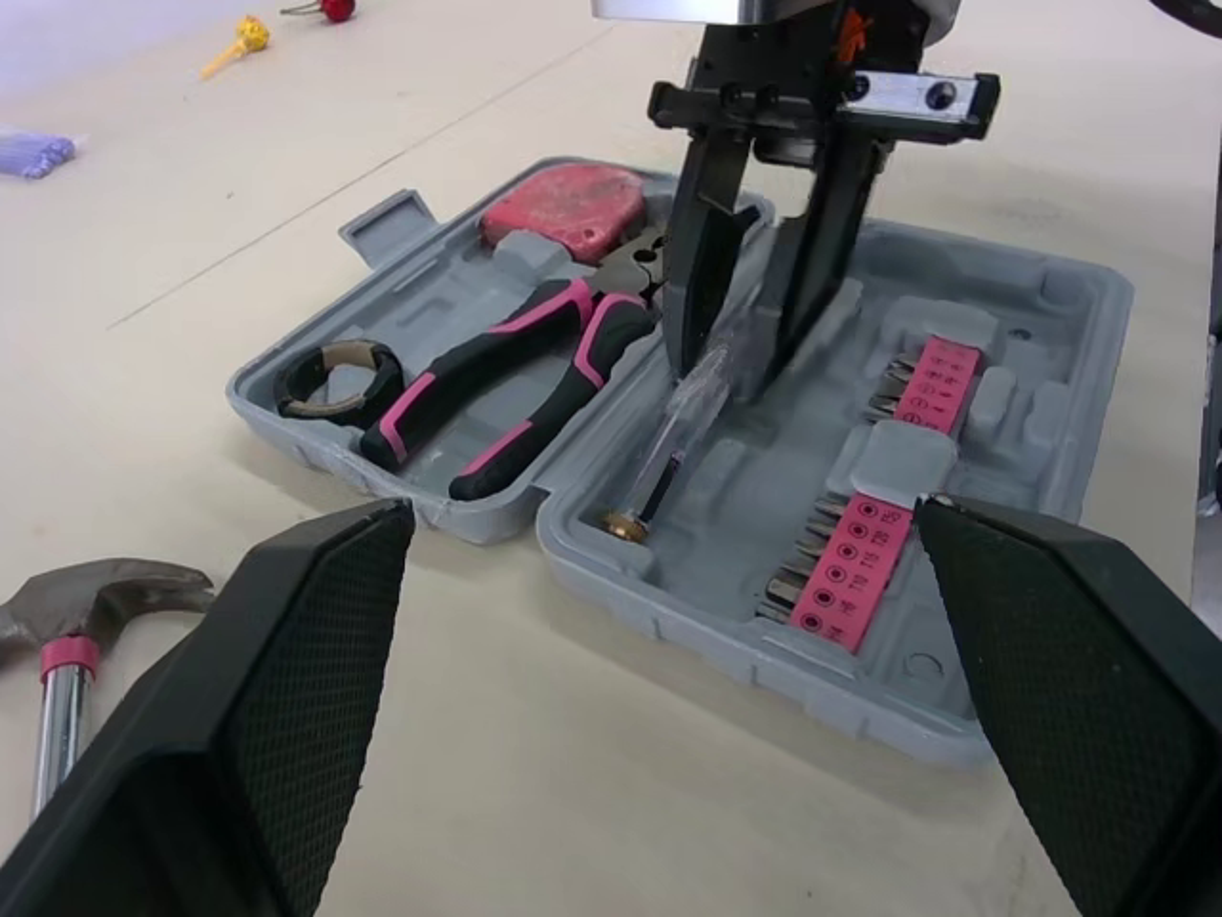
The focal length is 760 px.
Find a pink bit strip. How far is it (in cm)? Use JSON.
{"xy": [846, 587], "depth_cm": 17.5}
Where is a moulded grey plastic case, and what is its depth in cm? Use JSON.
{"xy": [1045, 316], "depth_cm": 26.6}
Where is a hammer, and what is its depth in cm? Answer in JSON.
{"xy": [69, 612], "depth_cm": 20.4}
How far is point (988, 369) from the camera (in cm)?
22.6
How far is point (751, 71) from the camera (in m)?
0.18
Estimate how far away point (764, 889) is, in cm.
14.9
